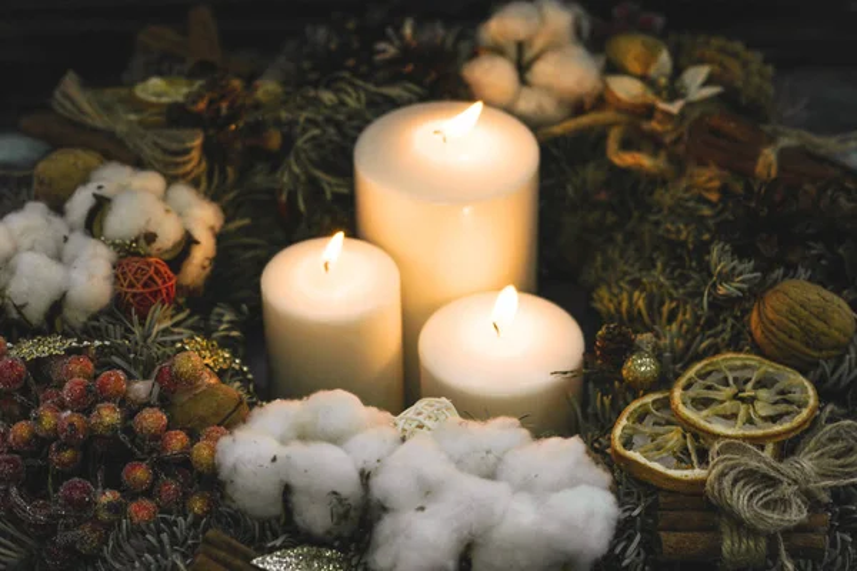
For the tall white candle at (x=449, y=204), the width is 7 cm.
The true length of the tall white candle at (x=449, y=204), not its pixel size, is 12 cm.
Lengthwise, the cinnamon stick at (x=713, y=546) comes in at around 5 cm.
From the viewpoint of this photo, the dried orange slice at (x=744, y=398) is 63 cm away.
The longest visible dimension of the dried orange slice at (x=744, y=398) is 5 cm.
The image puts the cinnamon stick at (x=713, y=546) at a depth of 59 cm.
